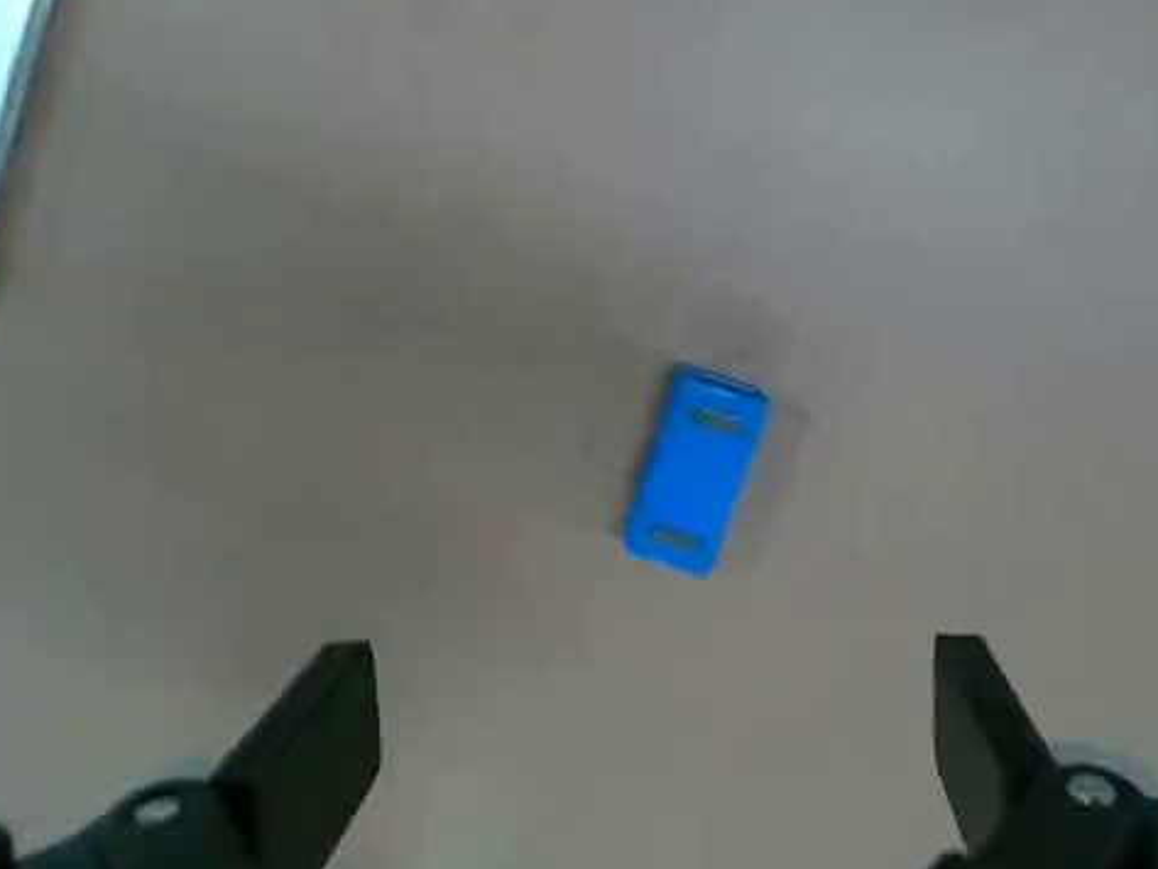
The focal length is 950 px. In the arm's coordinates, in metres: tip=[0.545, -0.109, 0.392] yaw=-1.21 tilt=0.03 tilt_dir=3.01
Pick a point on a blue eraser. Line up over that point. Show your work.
Blue eraser: at (716, 414)
Where the gripper would land: (711, 311)
Gap right in the picture ≈ 0.002 m
Gap up in the picture ≈ -0.053 m
Picture right, in the arm's axes = (cos(yaw), sin(yaw)) = (cos(-1.21), sin(-1.21)) = (0.353, -0.936)
Picture up, in the arm's axes = (-sin(yaw), cos(yaw)) = (0.936, 0.353)
Move = gap right × picture right + gap up × picture up = 0.002 × (0.353, -0.936) + (-0.053) × (0.936, 0.353) = (-0.049, -0.021) m
Target = tip + move = (0.545, -0.109) + (-0.049, -0.021) = (0.496, -0.130) m
Distance to move = √((-0.049)² + (-0.021)²) = 0.053 m
Lined up to begin with (within 0.02 m)? 0.053 ≥ 0.02, so no
